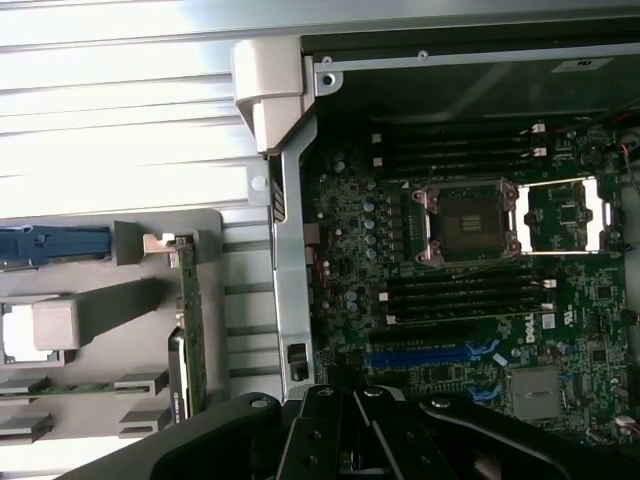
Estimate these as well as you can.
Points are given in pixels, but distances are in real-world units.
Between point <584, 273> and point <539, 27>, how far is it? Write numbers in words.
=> Twenty-five centimetres.
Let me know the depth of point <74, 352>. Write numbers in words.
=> Thirty-six centimetres.
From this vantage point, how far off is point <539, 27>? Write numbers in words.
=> Twenty centimetres.
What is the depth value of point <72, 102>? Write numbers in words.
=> Thirty-six centimetres.
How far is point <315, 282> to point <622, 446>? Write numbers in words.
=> Thirty-three centimetres.
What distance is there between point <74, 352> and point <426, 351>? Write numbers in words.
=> Thirty-two centimetres.
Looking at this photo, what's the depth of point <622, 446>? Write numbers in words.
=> Thirty-six centimetres.
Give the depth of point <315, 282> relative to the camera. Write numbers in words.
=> Thirty-five centimetres.
